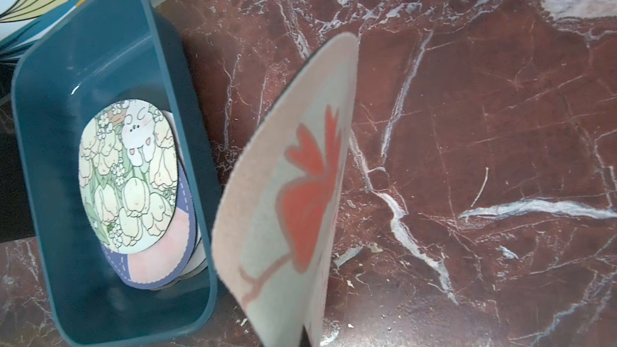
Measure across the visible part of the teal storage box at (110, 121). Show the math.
True size ~ 35.2 cm
Edges: (86, 0), (154, 341)
Size in the image = sqrt((154 - 86)**2 + (341 - 0)**2) = 348 px
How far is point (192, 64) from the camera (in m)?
0.34
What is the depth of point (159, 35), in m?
0.27
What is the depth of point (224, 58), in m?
0.32
